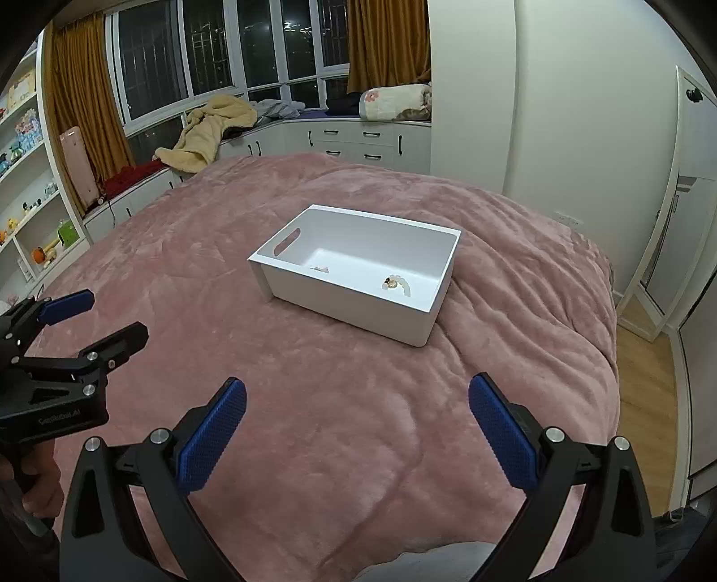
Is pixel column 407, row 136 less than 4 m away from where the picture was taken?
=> yes
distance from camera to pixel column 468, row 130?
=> 1.006 m
